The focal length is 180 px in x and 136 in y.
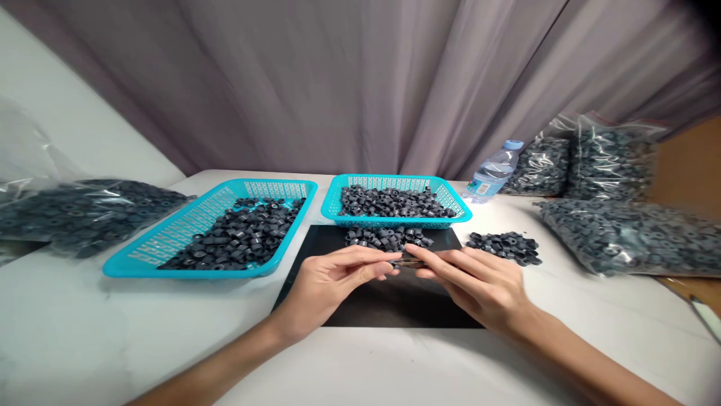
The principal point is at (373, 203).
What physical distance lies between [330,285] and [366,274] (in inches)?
1.47

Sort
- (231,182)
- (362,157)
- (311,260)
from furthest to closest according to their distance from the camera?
(362,157) → (231,182) → (311,260)

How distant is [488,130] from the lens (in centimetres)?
43.7

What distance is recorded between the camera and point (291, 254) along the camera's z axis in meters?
0.30

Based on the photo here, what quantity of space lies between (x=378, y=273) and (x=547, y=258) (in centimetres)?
34.2

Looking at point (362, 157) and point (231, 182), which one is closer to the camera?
point (231, 182)

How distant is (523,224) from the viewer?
40.5 cm

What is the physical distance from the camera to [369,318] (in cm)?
22.8

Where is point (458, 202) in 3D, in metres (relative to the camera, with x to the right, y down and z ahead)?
(0.177, -0.004, 0.373)

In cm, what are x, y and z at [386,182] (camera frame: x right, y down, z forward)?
(3.4, -7.3, 46.5)

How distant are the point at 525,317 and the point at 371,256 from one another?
163 millimetres

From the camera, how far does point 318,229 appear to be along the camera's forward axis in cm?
35.7

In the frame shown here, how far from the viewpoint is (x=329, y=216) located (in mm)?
330

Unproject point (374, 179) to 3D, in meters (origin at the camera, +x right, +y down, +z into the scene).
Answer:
(0.004, -0.082, 0.462)

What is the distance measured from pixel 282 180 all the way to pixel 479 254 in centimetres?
41.7

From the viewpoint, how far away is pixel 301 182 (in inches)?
16.38

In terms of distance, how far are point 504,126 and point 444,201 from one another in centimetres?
28.0

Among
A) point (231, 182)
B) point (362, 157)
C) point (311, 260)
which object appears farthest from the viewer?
point (362, 157)

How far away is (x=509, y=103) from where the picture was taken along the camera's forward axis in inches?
15.07

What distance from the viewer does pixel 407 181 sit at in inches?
18.39

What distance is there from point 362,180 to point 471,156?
1.053ft

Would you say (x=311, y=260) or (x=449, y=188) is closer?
(x=311, y=260)
